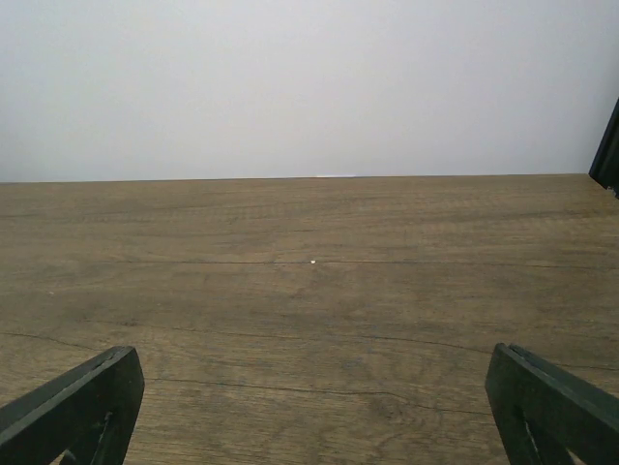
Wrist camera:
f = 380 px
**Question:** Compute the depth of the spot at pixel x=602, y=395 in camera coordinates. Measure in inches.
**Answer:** 2.6

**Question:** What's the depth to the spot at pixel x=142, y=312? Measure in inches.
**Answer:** 11.3

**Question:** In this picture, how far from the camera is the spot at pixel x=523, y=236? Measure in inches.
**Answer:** 13.4

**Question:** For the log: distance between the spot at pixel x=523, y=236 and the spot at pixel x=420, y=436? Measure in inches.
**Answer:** 8.8

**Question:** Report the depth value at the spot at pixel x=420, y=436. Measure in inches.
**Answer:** 7.8

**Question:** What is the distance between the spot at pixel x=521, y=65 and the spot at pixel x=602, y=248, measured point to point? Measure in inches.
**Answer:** 8.6

